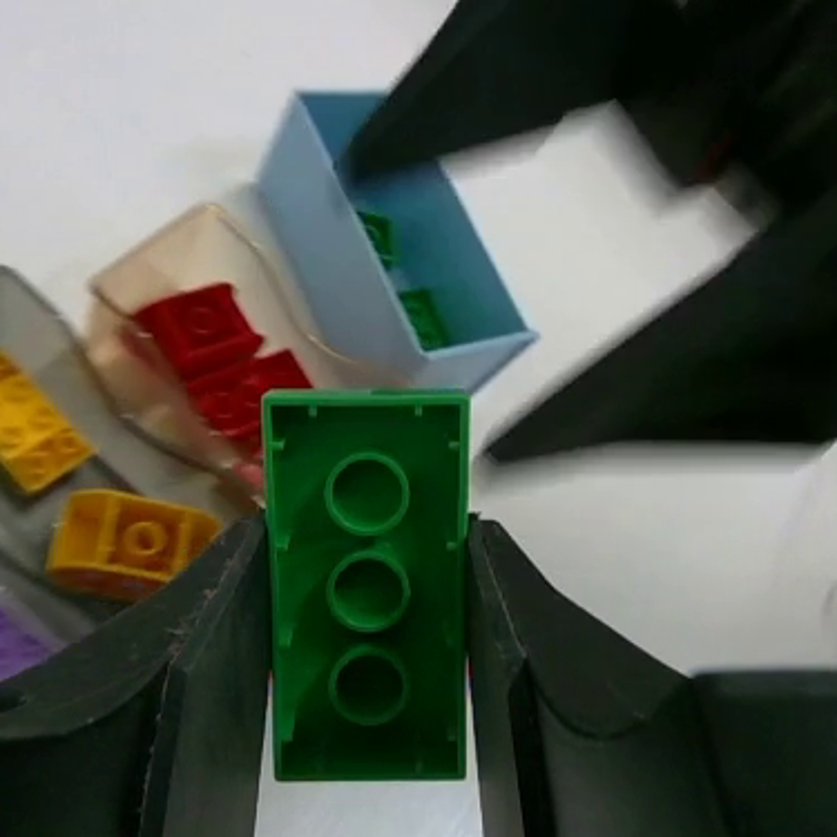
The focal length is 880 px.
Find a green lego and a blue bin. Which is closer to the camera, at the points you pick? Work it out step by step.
Green lego: at (369, 518), depth ≈ 13.5 cm
Blue bin: at (443, 260), depth ≈ 49.8 cm
Comparison: 13.5 < 49.8
Closer: green lego
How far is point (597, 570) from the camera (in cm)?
49.8
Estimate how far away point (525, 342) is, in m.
0.45
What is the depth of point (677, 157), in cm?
22.2
